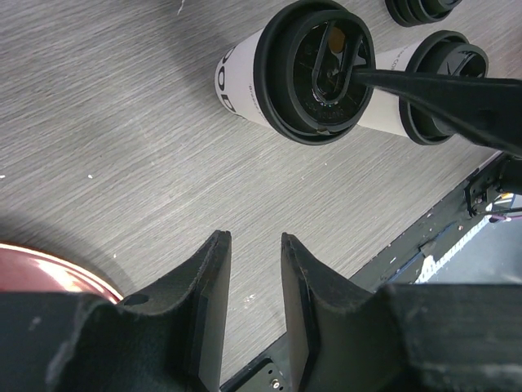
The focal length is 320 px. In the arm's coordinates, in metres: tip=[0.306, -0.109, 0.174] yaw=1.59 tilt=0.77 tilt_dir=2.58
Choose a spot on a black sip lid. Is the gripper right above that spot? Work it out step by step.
Black sip lid: at (325, 44)
Going straight down, the gripper lands at: (172, 177)
Offset right in the image ≈ 0.064 m
Offset up in the image ≈ 0.094 m
Image right, in the arm's axes = (cos(yaw), sin(yaw)) = (cos(1.59), sin(1.59)) = (-0.019, 1.000)
Image up, in the arm's axes = (-sin(yaw), cos(yaw)) = (-1.000, -0.019)
Move = offset right * image right + offset up * image up = 0.064 * (-0.019, 1.000) + 0.094 * (-1.000, -0.019) = (-0.095, 0.062) m
Goal = tip + move = (0.306, -0.109) + (-0.095, 0.062) = (0.211, -0.047) m
Distance to move = sqrt((-0.095)^2 + 0.062^2) = 0.113 m
Lined up (within 0.02 m)? 0.113 >= 0.02, so no
